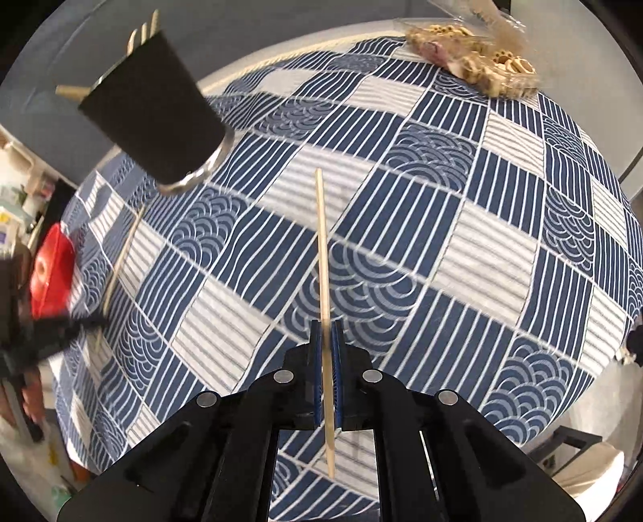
Prompt: I'd like the distance from the camera to the tablecloth at (462, 249). In centimetres, please.
Response: 15.3 centimetres

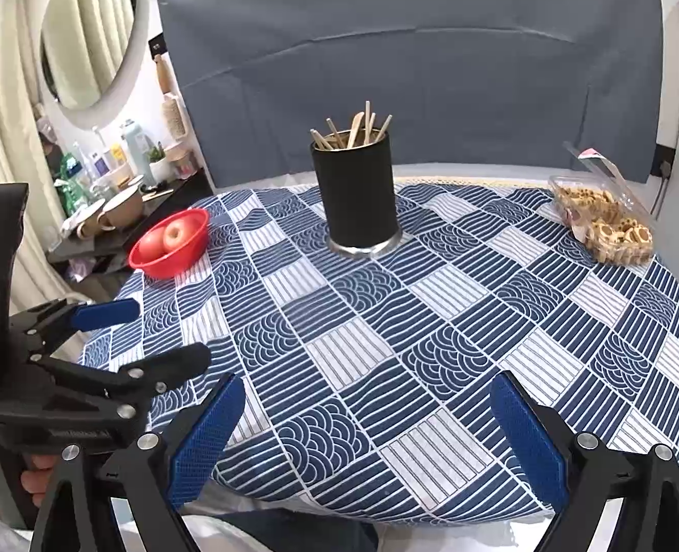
Prompt: I'd like the distance from the camera to the utensils at (354, 132). In centimetres, please.
Response: 42.6 centimetres

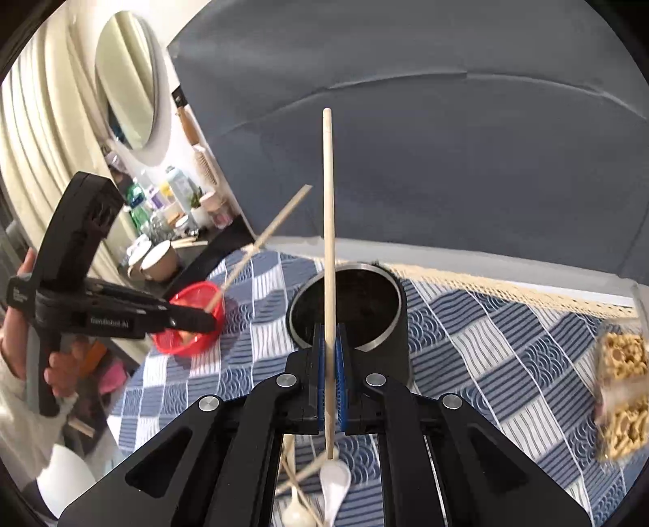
Prompt: I'd like the distance from the camera to the blue-and-white checked tablecloth at (486, 352). In centimetres, please.
Response: 27.5 centimetres

